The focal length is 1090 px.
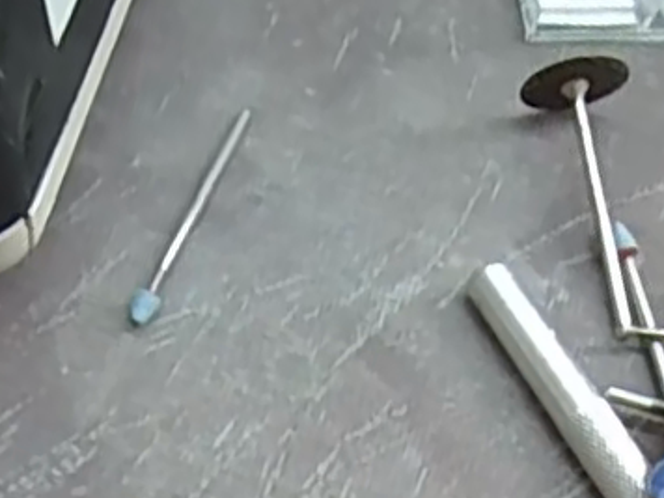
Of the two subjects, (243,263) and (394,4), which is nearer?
(243,263)

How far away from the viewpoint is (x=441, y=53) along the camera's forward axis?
20.9cm

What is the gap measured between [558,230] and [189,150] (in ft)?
0.21

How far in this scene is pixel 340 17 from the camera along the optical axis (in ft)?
0.69

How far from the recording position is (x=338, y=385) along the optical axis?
171 millimetres

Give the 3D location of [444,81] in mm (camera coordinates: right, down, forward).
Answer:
(20, -30, 205)

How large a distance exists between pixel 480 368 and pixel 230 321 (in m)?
0.04

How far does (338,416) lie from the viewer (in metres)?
0.17

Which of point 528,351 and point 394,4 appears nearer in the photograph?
point 528,351

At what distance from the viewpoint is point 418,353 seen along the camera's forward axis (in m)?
0.17

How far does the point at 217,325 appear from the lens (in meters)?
0.17

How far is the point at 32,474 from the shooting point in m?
0.16

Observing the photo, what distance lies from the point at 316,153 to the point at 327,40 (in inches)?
1.03

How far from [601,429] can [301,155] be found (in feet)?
0.23

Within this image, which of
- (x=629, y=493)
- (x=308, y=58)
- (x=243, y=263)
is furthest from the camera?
(x=308, y=58)

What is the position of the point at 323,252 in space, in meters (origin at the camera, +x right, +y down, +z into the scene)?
(-0.001, 0.001, 0.183)

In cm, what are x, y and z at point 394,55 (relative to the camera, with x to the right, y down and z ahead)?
(1.1, -3.6, 20.7)

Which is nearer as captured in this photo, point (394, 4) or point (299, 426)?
point (299, 426)

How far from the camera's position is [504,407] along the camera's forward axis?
0.564ft

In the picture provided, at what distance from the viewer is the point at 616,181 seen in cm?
19.6

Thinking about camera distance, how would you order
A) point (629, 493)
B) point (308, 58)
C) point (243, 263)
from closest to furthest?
point (629, 493), point (243, 263), point (308, 58)

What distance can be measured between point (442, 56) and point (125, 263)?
2.86 inches

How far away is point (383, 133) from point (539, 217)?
3.1 cm
